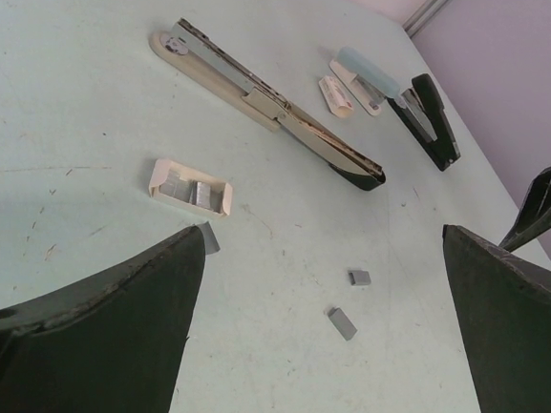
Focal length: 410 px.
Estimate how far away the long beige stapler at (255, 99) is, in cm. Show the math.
Actual size ~ 27.8 cm
Endpoints: (163, 31), (373, 188)
Size in pixels = sqrt((373 - 163)**2 + (188 - 31)**2) = 262 px
Depth = focal length * actual size / size in pixels = 410 * 27.8 / 262 = 43.5 cm
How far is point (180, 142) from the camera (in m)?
0.359
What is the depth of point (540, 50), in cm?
78.7
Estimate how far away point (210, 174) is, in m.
0.360
